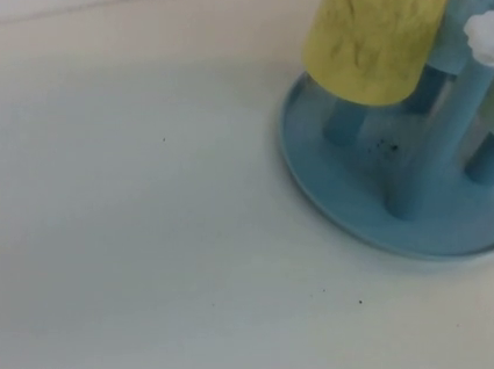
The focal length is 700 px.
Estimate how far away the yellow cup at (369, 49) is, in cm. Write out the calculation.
Actual size ≈ 8.1 cm
Endpoints: (303, 49), (429, 49)
Apparent size = 429 − 303 = 126 px
Depth = focal length × actual size / apparent size = 700 × 8.1 / 126 = 45.0 cm
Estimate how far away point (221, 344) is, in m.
0.412
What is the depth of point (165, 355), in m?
0.402
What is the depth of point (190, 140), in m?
0.492
